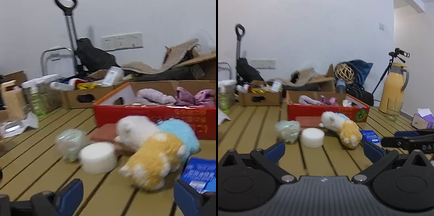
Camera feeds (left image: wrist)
Question: Give me the width of the white foam puck at pixel column 97, row 156, please.
Options: 19 mm | 42 mm | 64 mm | 28 mm
Answer: 64 mm

Question: So how far away from us is the white foam puck at pixel column 97, row 156 in this picture?
Options: 1468 mm | 3095 mm | 330 mm | 696 mm
Answer: 330 mm

Question: Estimate depth: the blue packet at pixel column 204, row 172.
Options: 262 mm | 153 mm
Answer: 262 mm

